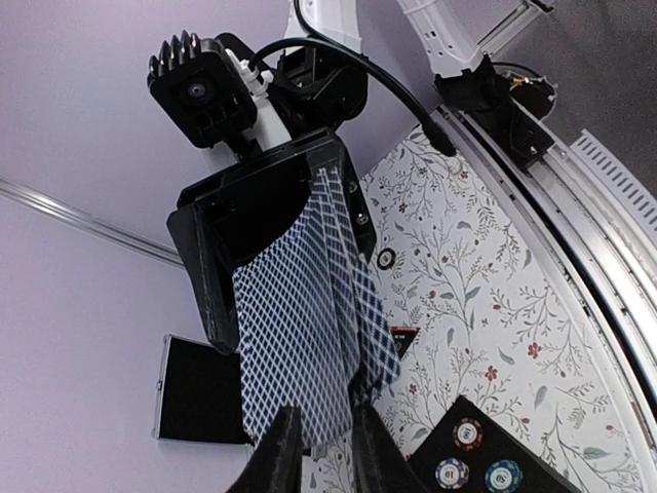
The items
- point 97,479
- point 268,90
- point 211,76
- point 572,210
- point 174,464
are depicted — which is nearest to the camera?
point 211,76

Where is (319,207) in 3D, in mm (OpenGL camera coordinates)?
(-3, 15, -149)

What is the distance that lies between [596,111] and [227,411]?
841 mm

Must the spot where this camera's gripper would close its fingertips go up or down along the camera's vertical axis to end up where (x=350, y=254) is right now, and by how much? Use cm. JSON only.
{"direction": "up", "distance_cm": 4.8}

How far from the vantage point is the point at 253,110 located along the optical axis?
15.5 cm

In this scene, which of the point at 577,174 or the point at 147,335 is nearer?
the point at 577,174

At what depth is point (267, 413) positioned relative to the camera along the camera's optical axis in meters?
0.125

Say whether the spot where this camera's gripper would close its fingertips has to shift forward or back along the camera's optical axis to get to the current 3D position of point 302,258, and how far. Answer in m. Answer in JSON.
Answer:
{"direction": "forward", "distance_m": 0.052}

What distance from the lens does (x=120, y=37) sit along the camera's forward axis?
475 millimetres

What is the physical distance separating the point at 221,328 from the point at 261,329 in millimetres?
17

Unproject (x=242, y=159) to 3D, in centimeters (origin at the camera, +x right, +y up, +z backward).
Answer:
(-4.7, 4.7, -19.3)

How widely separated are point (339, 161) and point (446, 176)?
0.452m

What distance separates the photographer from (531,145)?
1.455ft

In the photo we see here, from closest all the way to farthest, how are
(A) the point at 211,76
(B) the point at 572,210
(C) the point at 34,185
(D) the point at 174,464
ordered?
(A) the point at 211,76
(B) the point at 572,210
(D) the point at 174,464
(C) the point at 34,185

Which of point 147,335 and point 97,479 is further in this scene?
point 147,335

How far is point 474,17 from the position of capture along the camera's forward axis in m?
0.563

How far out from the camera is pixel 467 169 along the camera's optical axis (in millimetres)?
533

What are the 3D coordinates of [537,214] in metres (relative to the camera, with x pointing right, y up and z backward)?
(0.290, 0.039, -0.419)

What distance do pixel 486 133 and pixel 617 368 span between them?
408 millimetres

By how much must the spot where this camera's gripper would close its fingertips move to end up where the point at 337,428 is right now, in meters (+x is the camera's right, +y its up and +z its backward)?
(0.003, -0.010, -0.011)

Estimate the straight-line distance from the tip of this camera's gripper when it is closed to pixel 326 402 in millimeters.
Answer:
16

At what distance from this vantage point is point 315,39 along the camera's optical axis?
0.806 feet

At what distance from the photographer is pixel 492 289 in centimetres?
43.4

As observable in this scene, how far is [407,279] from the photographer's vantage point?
1.813 feet

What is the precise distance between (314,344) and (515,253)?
15.67 inches

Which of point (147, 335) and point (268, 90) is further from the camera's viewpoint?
point (147, 335)

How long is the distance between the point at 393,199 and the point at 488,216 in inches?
8.00
